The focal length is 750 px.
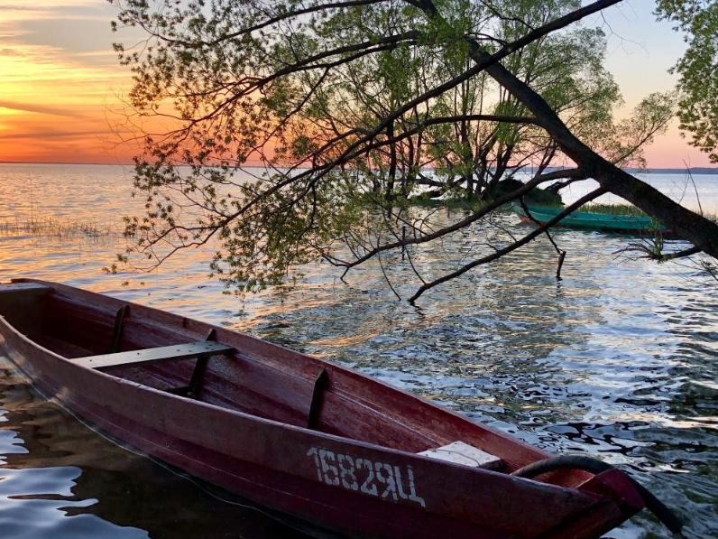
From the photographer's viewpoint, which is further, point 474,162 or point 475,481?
point 474,162

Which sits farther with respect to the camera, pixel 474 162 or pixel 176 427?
pixel 474 162

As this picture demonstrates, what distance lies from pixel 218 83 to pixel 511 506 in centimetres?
829

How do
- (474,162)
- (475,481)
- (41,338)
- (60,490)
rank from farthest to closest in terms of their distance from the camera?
(474,162) > (41,338) > (60,490) > (475,481)

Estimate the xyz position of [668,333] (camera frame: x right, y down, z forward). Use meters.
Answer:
(5.90, 1.22, 14.05)

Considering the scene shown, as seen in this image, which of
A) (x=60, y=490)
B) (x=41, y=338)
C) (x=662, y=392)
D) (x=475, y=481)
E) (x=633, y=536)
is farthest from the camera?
(x=41, y=338)

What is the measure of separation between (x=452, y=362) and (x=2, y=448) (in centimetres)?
651

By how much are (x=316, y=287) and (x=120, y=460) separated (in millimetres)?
12198

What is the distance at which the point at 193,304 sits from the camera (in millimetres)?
17387

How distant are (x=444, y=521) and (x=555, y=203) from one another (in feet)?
127

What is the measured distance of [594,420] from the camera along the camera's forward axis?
9053 mm

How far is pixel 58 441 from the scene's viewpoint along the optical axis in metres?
8.58

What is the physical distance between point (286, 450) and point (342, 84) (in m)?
9.11

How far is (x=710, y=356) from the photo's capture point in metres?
12.3

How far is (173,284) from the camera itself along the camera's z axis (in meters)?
20.5

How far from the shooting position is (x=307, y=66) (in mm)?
11316

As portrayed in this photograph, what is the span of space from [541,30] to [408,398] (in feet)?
17.5

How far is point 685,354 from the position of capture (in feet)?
40.7

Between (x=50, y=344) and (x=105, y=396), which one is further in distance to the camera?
(x=50, y=344)

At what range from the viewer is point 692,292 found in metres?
18.9

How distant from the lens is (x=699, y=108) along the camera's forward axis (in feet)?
45.6

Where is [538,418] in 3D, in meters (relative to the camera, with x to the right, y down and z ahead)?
(2.22, 1.83, 9.11)

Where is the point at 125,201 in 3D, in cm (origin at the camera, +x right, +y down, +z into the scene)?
(-1775, -513, 5835)
